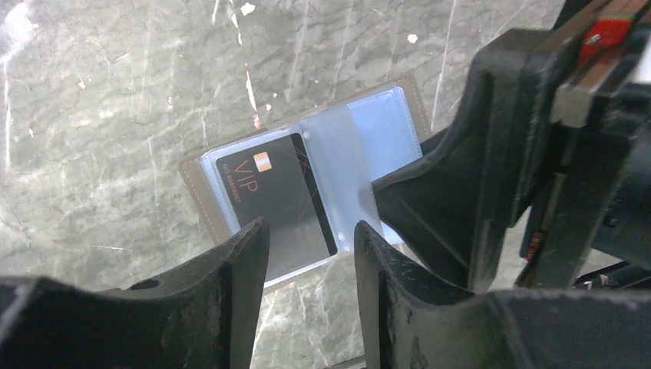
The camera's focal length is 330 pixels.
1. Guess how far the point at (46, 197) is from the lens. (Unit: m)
0.191 metres
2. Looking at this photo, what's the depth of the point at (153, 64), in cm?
19.5 centimetres
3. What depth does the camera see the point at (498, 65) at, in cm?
7.3 centimetres
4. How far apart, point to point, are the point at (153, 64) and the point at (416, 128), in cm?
17.7 centimetres
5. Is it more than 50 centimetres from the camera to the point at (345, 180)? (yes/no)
no
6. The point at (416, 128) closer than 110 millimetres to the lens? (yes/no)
no
